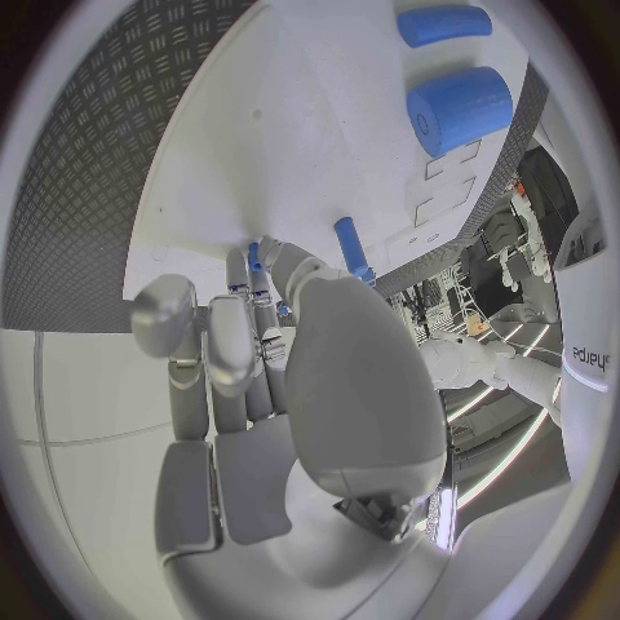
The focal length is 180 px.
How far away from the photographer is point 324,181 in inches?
4.40

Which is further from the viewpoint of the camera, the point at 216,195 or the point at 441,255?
the point at 441,255

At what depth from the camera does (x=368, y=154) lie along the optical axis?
99mm

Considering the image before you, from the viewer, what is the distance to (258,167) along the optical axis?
8.3 cm

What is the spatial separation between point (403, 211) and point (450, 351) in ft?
1.100

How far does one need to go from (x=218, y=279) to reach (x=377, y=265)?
0.815 ft

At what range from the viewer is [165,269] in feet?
0.393

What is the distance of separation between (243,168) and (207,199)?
0.086 feet

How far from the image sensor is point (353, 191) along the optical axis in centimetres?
12.8

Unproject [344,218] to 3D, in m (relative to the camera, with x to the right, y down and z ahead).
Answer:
(0.035, -0.063, 0.141)

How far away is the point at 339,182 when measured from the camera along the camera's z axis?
11.6 centimetres

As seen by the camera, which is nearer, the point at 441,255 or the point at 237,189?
the point at 237,189

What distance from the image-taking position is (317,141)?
0.278ft

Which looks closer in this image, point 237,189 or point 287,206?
point 237,189

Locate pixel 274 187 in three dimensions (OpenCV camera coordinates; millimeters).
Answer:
(-19, -63, 101)

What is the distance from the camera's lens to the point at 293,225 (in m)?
0.140

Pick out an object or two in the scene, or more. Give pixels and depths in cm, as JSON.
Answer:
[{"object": "small blue peg", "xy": [253, 257], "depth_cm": 12.5}]

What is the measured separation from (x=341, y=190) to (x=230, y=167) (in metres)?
0.085
